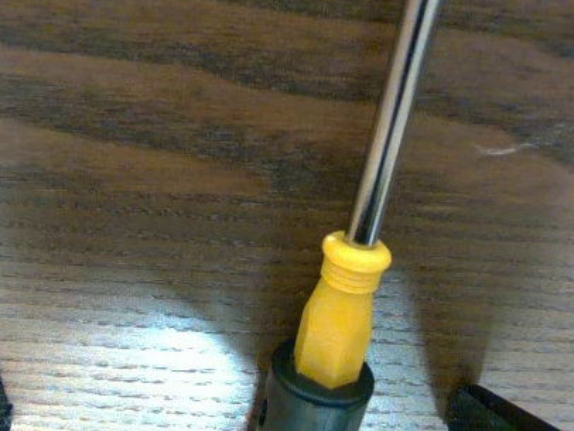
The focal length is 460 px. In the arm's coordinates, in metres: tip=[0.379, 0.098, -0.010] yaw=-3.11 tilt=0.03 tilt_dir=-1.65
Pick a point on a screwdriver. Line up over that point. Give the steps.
Screwdriver: at (318, 390)
Going straight down, the gripper lands at: (225, 403)
Gap right in the picture ≈ 0.016 m
Gap up in the picture ≈ 0.018 m
Picture right, in the arm's axes = (cos(yaw), sin(yaw)) = (cos(-3.11), sin(-3.11)) = (-1.000, -0.032)
Picture up, in the arm's axes = (-sin(yaw), cos(yaw)) = (0.032, -1.000)
Move = gap right · picture right + gap up · picture up = 0.016 · (-1.000, -0.032) + 0.018 · (0.032, -1.000) = (-0.015, -0.019) m
Target = tip + move = (0.379, 0.098) + (-0.015, -0.019) = (0.364, 0.079) m
Length of the move = √((-0.015)² + (-0.019)²) = 0.024 m
Lined up before the move (within 0.02 m)? 0.024 ≥ 0.02, so no
